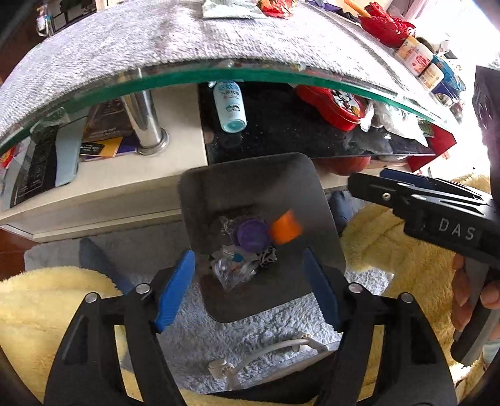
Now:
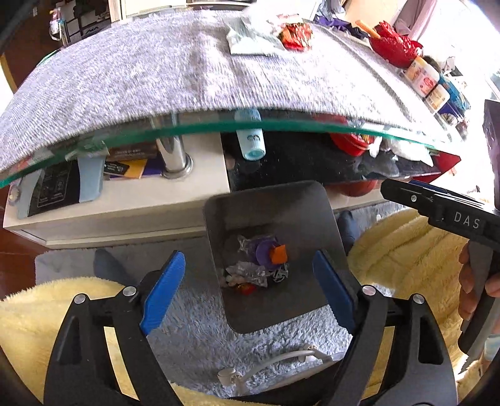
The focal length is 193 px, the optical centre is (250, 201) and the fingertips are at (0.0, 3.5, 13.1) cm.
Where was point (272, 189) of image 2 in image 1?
[254, 161]
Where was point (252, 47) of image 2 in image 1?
[226, 12]
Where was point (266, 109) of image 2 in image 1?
[233, 58]
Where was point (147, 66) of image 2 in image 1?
[117, 37]
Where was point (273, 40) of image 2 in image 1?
[250, 6]
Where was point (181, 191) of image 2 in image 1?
[157, 167]
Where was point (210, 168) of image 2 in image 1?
[187, 142]
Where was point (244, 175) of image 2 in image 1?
[223, 149]
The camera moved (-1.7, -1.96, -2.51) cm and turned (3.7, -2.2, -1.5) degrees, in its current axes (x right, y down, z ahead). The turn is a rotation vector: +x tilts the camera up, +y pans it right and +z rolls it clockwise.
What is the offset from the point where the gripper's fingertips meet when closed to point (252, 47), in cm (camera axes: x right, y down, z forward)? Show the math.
Match in image 1: (226, 12)
Lens distortion: too large to triangulate
Depth ≈ 16.5 cm
Right of the camera ≈ 0.1 cm
Down from the camera ≈ -17.1 cm
Offset = (right, down, depth) - fingertips = (0.1, -17.1, 16.5) - (0.0, 3.5, 13.1) = (0.1, -20.6, 3.4) cm
Is that point where the fingertips would close? no
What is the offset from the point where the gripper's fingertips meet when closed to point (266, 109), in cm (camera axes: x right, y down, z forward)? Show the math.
Match in image 1: (233, 58)
Lens distortion: too large to triangulate
Depth ≈ 13.5 cm
Right of the camera ≈ 1.2 cm
Down from the camera ≈ -7.0 cm
Offset = (right, down, depth) - fingertips = (1.2, -7.0, 13.5) - (0.0, 3.5, 13.1) = (1.2, -10.5, 0.4) cm
Is that point where the fingertips would close? no
